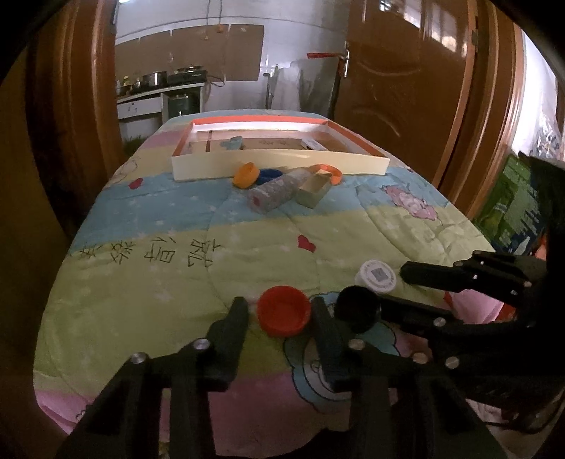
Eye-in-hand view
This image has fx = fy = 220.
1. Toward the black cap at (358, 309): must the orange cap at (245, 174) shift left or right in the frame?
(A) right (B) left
A
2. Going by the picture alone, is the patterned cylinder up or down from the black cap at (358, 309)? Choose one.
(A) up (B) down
A
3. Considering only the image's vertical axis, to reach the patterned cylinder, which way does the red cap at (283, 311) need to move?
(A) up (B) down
A
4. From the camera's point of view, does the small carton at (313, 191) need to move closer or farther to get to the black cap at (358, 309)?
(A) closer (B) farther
A
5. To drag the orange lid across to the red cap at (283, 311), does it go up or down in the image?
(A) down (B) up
A
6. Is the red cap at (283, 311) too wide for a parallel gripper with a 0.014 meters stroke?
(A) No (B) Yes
B
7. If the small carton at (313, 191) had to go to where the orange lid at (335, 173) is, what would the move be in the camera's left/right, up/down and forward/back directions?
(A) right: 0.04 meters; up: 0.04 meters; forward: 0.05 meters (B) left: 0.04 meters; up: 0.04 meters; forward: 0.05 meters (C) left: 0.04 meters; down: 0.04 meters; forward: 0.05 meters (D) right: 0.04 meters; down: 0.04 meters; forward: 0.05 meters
A
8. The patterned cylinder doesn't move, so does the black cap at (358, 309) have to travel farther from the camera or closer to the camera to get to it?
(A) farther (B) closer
A
